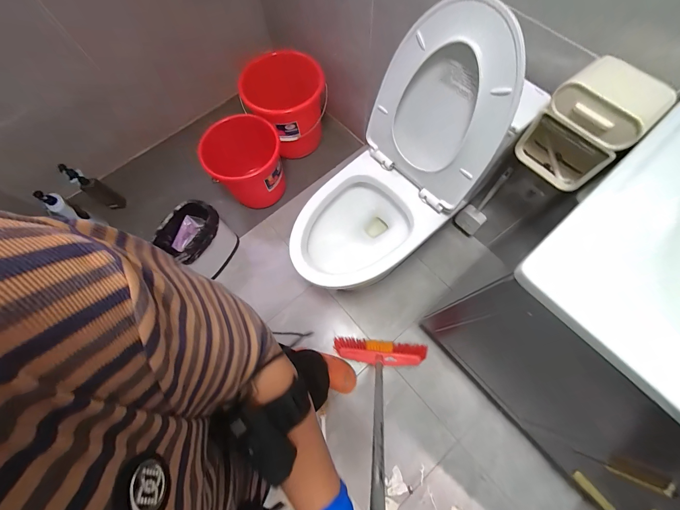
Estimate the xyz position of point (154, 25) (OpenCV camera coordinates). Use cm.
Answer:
(-65.9, -81.5, 101.9)

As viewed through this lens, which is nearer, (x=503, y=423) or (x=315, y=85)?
(x=503, y=423)

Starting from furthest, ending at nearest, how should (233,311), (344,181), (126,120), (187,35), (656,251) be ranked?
(126,120)
(187,35)
(344,181)
(656,251)
(233,311)

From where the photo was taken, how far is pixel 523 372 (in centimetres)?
93.0

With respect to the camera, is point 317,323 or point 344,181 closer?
point 344,181

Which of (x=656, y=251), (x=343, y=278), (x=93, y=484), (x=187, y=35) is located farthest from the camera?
(x=187, y=35)

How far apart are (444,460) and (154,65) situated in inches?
74.88

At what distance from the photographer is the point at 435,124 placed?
0.768 meters

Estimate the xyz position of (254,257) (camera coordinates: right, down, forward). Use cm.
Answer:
(-38.5, 1.0, 129.0)

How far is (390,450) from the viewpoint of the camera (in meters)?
1.031

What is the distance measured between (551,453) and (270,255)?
3.886 ft

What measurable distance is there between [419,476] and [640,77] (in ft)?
4.060

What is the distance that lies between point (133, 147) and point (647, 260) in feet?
6.331

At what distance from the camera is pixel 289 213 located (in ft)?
4.384

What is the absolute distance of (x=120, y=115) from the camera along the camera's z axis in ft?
4.050

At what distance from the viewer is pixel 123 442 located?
5.70 inches

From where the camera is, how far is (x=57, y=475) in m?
0.118

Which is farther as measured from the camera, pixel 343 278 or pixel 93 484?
pixel 343 278

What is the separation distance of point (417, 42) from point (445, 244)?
83.9 cm

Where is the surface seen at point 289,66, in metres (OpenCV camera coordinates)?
(-0.214, -0.793, 1.202)

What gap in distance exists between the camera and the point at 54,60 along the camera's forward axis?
92.7 centimetres

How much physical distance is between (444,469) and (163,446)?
1157 millimetres

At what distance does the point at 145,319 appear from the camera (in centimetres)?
15.5
